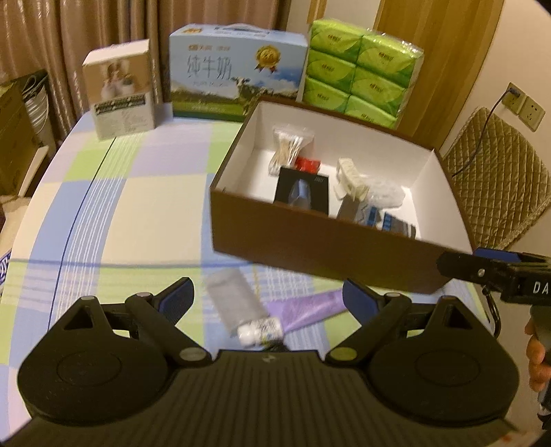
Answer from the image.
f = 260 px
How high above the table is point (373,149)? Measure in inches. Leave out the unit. 2.8
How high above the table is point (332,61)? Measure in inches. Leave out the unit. 6.0
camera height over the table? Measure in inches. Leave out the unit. 11.9
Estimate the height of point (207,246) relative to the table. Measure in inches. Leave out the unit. 0.0
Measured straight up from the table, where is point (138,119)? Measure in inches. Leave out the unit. 1.4
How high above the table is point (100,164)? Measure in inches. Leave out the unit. 0.0
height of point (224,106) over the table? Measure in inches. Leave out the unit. 1.6
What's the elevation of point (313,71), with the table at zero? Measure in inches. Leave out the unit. 4.1
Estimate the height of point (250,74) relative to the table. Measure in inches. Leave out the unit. 4.8
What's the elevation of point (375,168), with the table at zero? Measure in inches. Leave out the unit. 1.3
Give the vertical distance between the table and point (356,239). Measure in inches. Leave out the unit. 3.9
